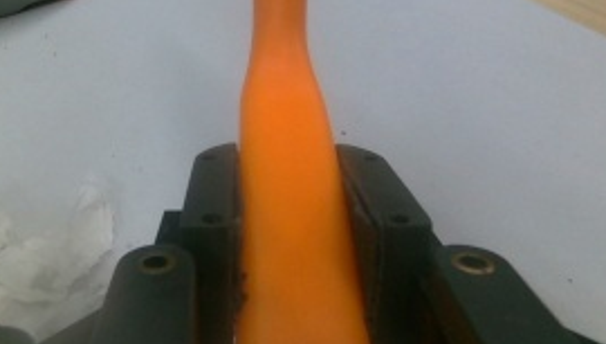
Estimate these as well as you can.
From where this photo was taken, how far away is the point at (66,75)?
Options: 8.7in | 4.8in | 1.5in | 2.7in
8.7in

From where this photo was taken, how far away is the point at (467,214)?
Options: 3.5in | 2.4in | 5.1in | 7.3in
7.3in

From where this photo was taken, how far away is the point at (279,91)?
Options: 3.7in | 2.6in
3.7in

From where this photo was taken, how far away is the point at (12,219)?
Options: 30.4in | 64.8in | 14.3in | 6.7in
6.7in

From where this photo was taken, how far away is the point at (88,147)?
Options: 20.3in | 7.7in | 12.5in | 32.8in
7.7in

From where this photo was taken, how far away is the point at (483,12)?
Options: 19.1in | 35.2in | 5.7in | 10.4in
10.4in

